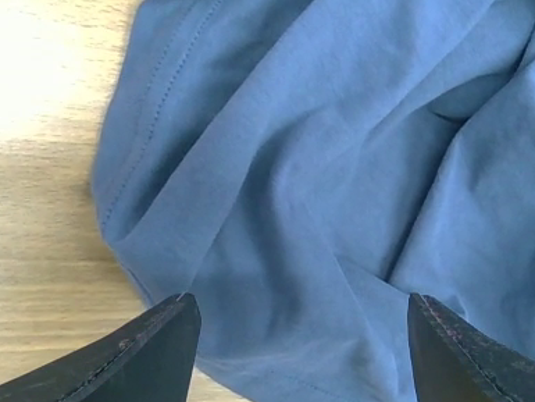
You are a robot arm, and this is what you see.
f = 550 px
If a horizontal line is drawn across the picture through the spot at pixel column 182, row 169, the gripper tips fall below it.
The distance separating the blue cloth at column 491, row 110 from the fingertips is 0.116 metres.
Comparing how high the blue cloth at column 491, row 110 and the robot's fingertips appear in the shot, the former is higher.
